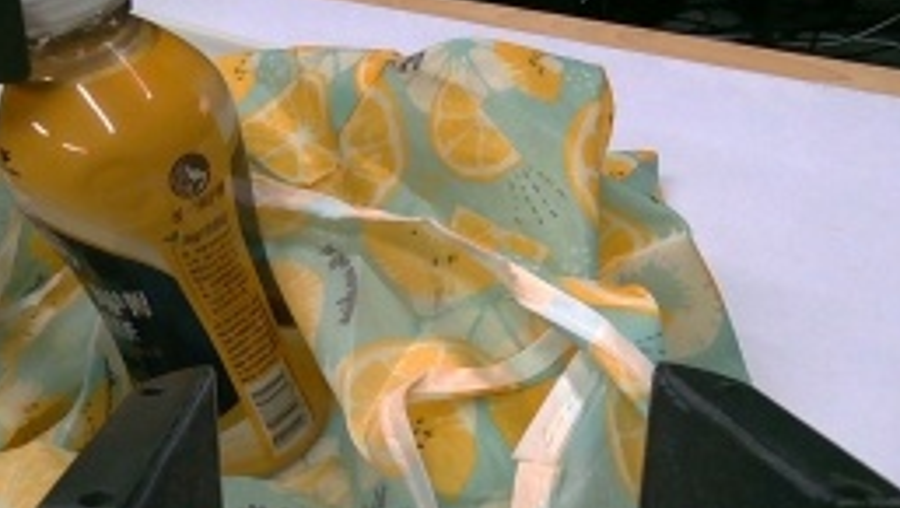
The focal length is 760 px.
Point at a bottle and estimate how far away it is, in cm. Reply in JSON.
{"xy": [117, 138], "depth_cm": 17.1}
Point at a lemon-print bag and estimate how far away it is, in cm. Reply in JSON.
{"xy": [446, 464], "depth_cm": 15.6}
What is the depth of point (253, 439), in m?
0.238
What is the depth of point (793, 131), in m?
0.344
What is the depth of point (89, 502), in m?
0.069
